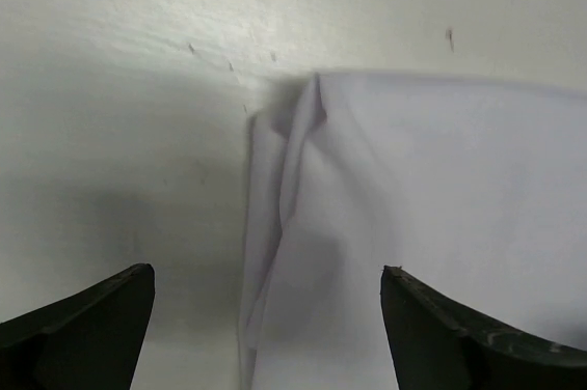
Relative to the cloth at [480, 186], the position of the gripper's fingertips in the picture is lower.
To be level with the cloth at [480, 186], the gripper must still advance 8.5cm.
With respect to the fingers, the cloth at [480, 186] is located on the right.
